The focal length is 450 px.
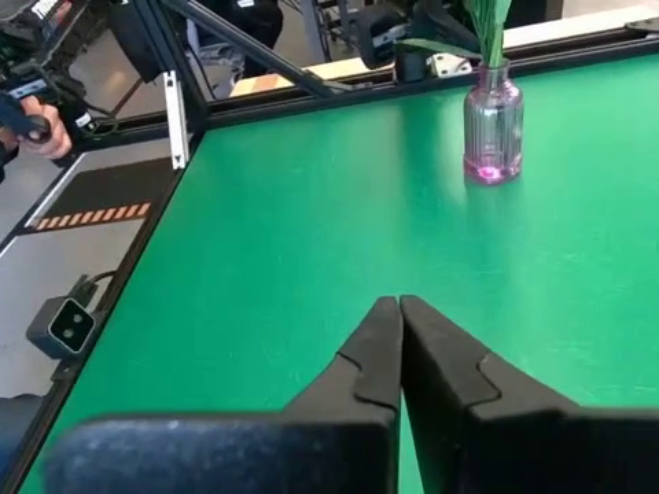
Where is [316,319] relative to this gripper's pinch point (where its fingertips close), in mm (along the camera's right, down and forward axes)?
(-27, 50, 313)

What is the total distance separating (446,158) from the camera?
1.814ft

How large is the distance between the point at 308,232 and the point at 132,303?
0.209m

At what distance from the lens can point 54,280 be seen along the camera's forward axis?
6.923 ft

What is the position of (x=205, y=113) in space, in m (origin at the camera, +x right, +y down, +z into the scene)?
(-0.206, -0.223, 0.748)

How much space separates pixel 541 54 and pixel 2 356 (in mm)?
2140

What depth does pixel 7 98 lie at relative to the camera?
501 mm

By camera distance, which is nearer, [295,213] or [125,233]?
[295,213]

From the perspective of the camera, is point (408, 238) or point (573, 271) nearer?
point (573, 271)

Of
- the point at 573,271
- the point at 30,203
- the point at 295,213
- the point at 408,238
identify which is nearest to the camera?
the point at 573,271

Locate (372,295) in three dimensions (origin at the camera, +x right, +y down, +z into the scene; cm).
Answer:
(4.2, 4.7, 42.5)

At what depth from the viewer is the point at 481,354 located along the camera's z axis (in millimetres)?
73

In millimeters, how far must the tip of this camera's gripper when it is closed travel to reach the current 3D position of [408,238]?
368

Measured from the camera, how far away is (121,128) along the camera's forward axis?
0.845 meters

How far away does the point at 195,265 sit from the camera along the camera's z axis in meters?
0.521

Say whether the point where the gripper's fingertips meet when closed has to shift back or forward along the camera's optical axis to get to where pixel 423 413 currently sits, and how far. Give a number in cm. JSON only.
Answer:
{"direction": "back", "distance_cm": 2.9}

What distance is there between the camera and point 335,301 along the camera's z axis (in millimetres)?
431

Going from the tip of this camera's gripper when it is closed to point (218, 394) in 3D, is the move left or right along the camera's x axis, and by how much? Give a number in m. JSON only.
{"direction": "left", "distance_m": 0.110}

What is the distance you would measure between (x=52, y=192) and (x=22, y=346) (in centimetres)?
126.5

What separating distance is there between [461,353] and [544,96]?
640mm

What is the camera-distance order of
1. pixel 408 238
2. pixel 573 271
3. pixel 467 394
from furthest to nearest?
pixel 408 238 > pixel 573 271 > pixel 467 394

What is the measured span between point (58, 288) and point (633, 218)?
7.390 feet

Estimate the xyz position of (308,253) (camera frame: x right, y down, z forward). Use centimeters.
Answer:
(-2.3, 0.7, 49.0)

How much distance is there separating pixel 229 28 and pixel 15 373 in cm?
171.1

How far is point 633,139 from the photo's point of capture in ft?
1.630

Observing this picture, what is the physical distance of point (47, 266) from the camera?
2206 mm

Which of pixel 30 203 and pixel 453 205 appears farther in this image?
pixel 30 203
